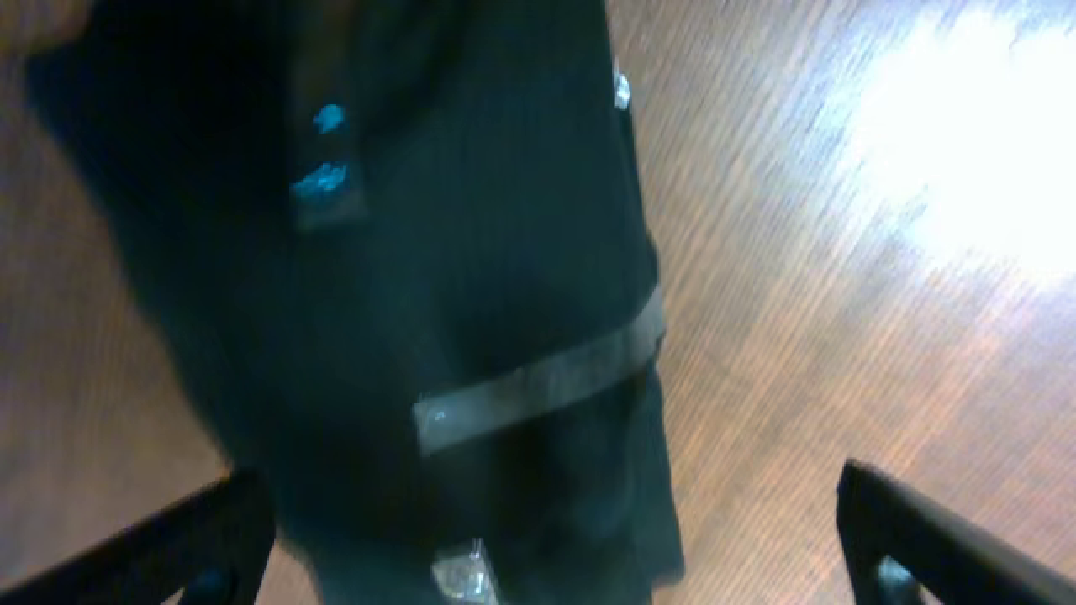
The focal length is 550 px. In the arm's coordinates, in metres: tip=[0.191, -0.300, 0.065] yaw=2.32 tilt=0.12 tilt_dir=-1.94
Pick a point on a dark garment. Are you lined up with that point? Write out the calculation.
Dark garment: pixel (353, 316)
Going straight down, the gripper lands at: (539, 427)
Gap right in the image ≈ -0.036 m
Gap up in the image ≈ 0.028 m
Image right, in the arm's axes = (cos(yaw), sin(yaw)) = (cos(2.32), sin(2.32)) = (-0.681, 0.732)
Image up, in the arm's axes = (-sin(yaw), cos(yaw)) = (-0.732, -0.681)
Move = gap right · image right + gap up · image up = -0.036 · (-0.681, 0.732) + 0.028 · (-0.732, -0.681) = (0.004, -0.045) m
Target = tip + move = (0.191, -0.300) + (0.004, -0.045) = (0.195, -0.345) m
Length of the move = √(0.004² + (-0.045)²) = 0.045 m
Lined up (within 0.02 m)? 0.045 ≥ 0.02, so no
